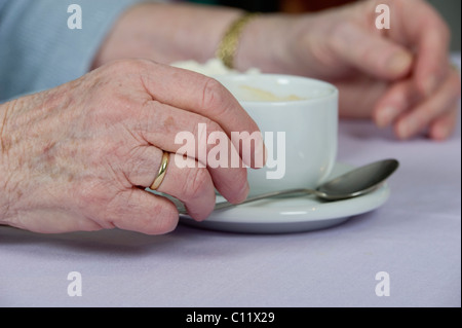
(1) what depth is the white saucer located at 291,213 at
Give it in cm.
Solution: Approximately 53.6 centimeters
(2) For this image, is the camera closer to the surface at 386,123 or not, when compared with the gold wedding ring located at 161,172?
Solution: No
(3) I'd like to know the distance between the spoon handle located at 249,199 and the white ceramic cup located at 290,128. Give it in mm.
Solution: Approximately 47 millimeters
